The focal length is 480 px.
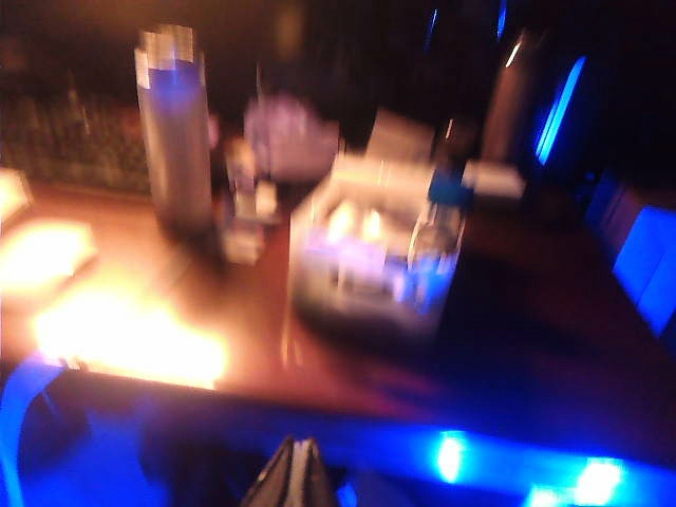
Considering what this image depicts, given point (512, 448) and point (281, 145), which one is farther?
point (281, 145)

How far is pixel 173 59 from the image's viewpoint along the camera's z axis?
46.3 centimetres

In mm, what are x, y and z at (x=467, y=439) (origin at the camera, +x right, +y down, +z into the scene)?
(89, 137, 356)

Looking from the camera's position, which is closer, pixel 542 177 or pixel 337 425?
pixel 337 425

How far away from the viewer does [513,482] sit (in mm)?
368

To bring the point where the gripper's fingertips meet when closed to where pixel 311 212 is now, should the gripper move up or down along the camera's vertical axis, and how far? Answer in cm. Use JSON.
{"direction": "up", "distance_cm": 7.7}

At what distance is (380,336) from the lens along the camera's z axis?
1.405ft

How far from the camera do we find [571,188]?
0.77 m

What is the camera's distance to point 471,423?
363mm

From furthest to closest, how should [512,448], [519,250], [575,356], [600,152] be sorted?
[600,152], [519,250], [575,356], [512,448]

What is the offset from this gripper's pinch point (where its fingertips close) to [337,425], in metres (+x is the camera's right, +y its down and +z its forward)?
(0.002, 0.090, 0.267)

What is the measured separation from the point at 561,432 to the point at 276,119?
1.662ft

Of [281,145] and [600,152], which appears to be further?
[600,152]

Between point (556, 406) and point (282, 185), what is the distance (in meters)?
0.42

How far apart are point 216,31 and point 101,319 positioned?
1.966 ft

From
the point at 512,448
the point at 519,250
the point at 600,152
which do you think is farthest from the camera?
the point at 600,152

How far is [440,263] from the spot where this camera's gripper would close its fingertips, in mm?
304

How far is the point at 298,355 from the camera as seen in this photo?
40.0 centimetres

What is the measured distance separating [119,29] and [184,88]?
0.44 meters

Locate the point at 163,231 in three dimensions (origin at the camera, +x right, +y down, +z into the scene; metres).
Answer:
(-0.203, -0.025, 0.532)

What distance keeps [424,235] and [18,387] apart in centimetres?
34.4

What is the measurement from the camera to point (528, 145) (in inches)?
31.39

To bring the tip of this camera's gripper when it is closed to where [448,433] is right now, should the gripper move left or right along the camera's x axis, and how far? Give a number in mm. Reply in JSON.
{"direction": "right", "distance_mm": 84}

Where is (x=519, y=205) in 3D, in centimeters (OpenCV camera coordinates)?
(24.6, -7.1, 68.7)

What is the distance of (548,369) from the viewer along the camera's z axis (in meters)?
0.42

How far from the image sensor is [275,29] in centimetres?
86.2

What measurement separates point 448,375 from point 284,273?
0.637 feet
